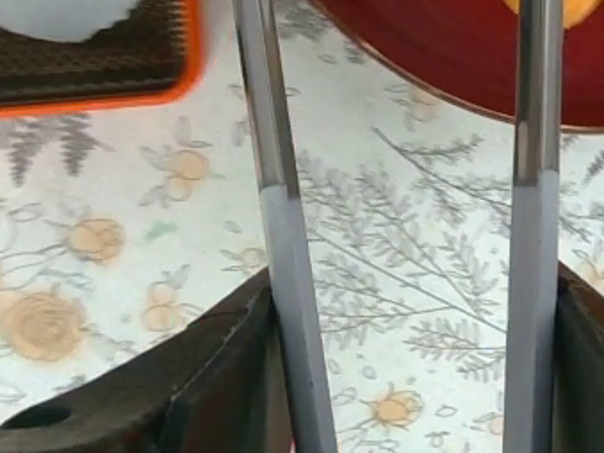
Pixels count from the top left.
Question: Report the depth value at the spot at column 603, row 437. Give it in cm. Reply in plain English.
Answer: The spot at column 603, row 437 appears at a camera distance of 8.5 centimetres.

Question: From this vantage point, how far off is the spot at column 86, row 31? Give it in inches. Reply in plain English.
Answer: Along the camera's viewing axis, the spot at column 86, row 31 is 10.8 inches out.

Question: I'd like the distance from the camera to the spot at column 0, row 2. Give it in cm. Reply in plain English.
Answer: The spot at column 0, row 2 lies at roughly 26.9 centimetres from the camera.

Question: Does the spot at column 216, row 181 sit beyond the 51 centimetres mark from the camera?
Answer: no

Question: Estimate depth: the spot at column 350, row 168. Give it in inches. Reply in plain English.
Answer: From the viewpoint of this photo, the spot at column 350, row 168 is 11.9 inches away.

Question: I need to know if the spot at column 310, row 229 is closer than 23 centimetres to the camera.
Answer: no

